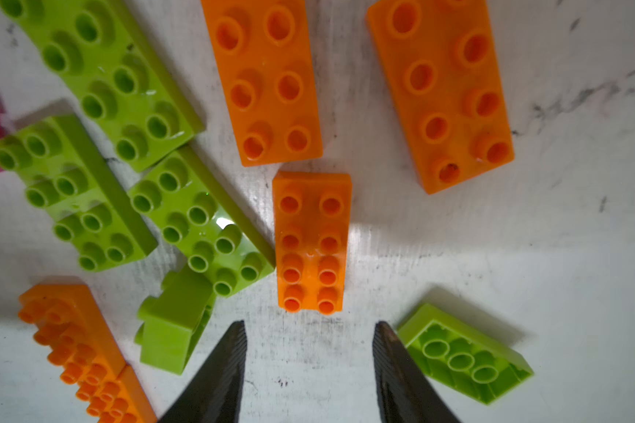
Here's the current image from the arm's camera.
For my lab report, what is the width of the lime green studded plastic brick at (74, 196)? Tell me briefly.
Probably around 3.4 centimetres.
